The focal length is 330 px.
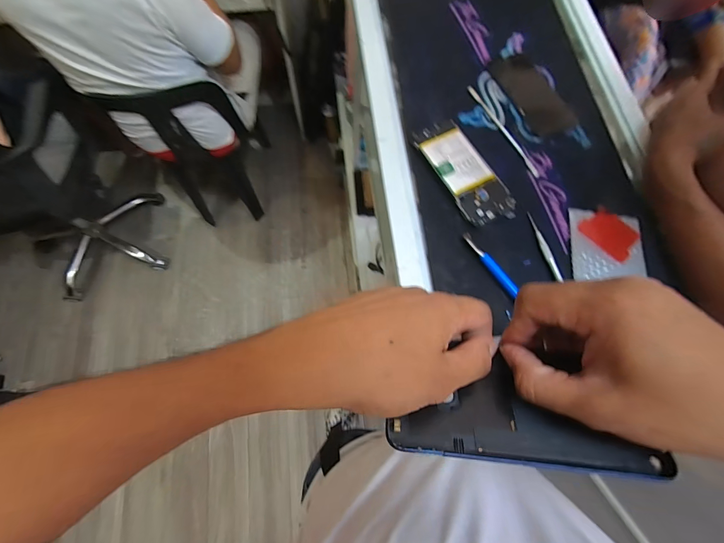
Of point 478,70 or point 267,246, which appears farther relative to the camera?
point 267,246

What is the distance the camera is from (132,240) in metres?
1.50

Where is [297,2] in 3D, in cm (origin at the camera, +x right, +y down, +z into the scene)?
(-27.3, -112.9, 136.7)

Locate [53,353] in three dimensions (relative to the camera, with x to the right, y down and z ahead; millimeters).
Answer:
(-1316, 350, 1388)

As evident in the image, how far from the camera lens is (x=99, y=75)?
81.6cm

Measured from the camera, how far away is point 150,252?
4.762ft

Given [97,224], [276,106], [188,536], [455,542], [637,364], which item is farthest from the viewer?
[276,106]

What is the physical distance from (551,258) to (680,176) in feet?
0.57

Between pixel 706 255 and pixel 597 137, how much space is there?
0.664ft

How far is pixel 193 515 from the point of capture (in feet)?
3.87

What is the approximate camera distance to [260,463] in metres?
1.25

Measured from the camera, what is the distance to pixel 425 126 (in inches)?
17.83

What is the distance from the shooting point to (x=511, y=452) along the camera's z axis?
18.9 cm

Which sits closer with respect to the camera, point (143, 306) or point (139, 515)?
point (139, 515)

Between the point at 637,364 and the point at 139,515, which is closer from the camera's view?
the point at 637,364

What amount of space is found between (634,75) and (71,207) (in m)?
2.00

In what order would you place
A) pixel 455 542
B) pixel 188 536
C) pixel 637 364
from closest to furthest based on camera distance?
pixel 637 364
pixel 455 542
pixel 188 536

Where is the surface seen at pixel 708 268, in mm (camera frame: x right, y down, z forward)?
(405, -4, 381)

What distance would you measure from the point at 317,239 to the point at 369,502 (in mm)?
1346

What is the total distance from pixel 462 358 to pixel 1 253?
7.031 ft

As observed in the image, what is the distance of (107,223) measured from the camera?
58.17 inches

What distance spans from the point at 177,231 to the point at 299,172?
2.119 ft

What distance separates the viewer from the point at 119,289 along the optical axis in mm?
1475
